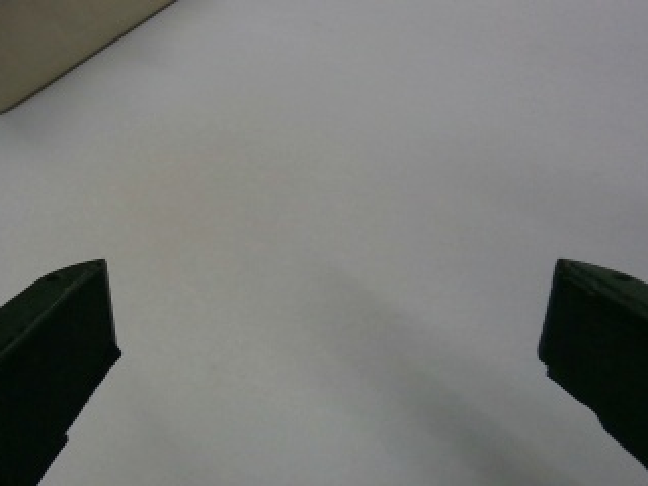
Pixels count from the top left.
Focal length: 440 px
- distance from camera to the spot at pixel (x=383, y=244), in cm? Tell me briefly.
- The estimated depth of the spot at pixel (x=383, y=244) from the camera is 19.3 centimeters.
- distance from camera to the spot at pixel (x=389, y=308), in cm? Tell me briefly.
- The estimated depth of the spot at pixel (x=389, y=308) from the camera is 17.4 centimeters.
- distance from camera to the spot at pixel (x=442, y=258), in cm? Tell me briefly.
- The estimated depth of the spot at pixel (x=442, y=258) from the camera is 18.3 centimeters.
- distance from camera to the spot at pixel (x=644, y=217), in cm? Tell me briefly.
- The estimated depth of the spot at pixel (x=644, y=217) from the camera is 17.7 centimeters.
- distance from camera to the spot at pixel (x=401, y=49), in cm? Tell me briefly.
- The estimated depth of the spot at pixel (x=401, y=49) from the camera is 28.0 centimeters.
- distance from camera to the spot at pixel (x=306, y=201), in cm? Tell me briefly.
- The estimated depth of the spot at pixel (x=306, y=201) from the camera is 21.8 centimeters.
